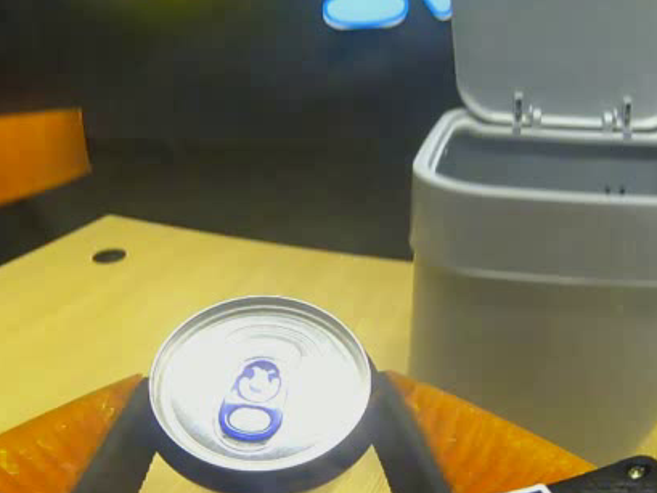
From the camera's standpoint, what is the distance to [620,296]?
22.4 centimetres

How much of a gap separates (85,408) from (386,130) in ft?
1.977

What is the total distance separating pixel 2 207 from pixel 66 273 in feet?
1.093

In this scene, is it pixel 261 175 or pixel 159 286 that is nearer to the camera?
pixel 159 286

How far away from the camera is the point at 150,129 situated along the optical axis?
75.3cm

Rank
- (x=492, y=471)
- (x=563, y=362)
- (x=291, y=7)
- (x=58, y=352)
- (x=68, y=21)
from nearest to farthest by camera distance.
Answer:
(x=492, y=471) → (x=563, y=362) → (x=58, y=352) → (x=291, y=7) → (x=68, y=21)

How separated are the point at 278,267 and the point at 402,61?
353 millimetres

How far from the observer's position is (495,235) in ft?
0.769

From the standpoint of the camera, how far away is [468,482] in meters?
0.098

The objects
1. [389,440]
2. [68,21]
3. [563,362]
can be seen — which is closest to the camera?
[389,440]

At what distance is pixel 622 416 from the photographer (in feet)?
0.875

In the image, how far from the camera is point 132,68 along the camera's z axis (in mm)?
713

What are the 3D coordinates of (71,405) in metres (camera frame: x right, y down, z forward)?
(-0.068, 0.053, 0.123)

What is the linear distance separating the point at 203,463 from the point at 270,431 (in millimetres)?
20

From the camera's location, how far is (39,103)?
2.573 ft

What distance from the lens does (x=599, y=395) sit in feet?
0.859

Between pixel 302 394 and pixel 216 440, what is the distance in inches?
1.09

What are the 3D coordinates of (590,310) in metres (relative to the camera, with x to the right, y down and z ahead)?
(0.132, 0.041, 0.234)

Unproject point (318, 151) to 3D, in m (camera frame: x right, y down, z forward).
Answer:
(-0.012, -0.149, 0.702)

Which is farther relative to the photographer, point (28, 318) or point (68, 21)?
point (68, 21)

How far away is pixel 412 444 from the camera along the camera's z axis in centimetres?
11.7

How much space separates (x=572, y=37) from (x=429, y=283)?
247 mm

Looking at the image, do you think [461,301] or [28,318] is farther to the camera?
[28,318]
